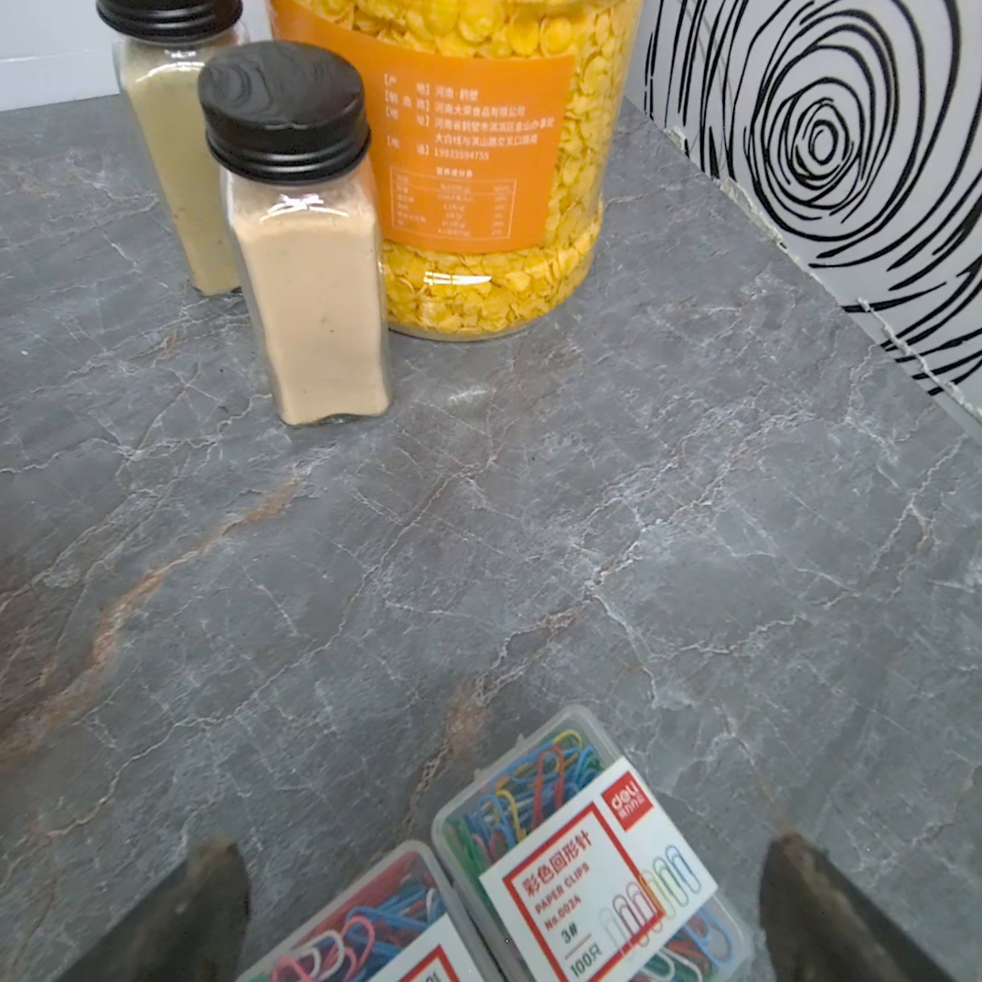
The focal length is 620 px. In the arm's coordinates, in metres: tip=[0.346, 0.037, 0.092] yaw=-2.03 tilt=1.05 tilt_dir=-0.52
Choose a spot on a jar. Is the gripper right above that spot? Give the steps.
Jar: pixel (489, 56)
Going straight down, the gripper lands at: (482, 898)
Offset right in the picture ≈ -0.009 m
Offset up in the picture ≈ 0.191 m
Picture right, in the arm's axes = (cos(yaw), sin(yaw)) = (cos(-2.03), sin(-2.03)) = (-0.443, -0.896)
Picture up, in the arm's axes = (-sin(yaw), cos(yaw)) = (0.896, -0.443)
Move = offset right × picture right + offset up × picture up = -0.009 × (-0.443, -0.896) + 0.191 × (0.896, -0.443) = (0.175, -0.077) m
New position = tip + move = (0.346, 0.037) + (0.175, -0.077) = (0.521, -0.040) m
Distance to move = √(0.175² + (-0.077)²) = 0.191 m
Lined up (within 0.02 m)? 0.191 ≥ 0.02, so no
